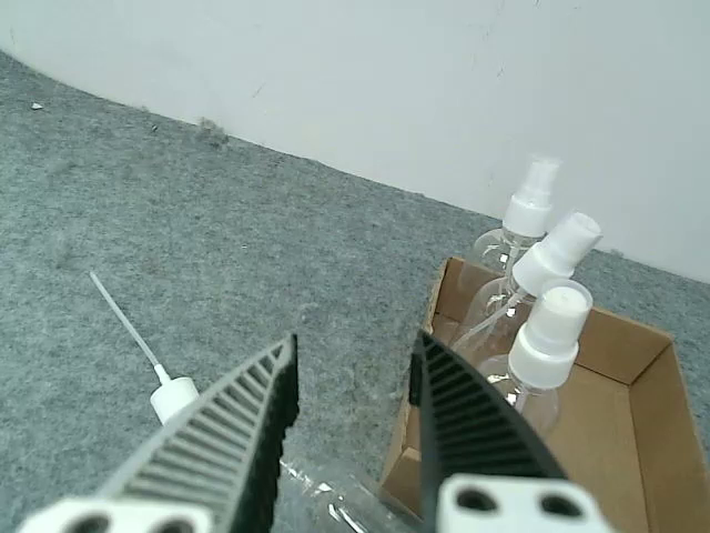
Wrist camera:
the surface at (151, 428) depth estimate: 10 inches
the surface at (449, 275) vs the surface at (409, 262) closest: the surface at (449, 275)
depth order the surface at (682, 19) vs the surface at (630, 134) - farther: the surface at (630, 134)
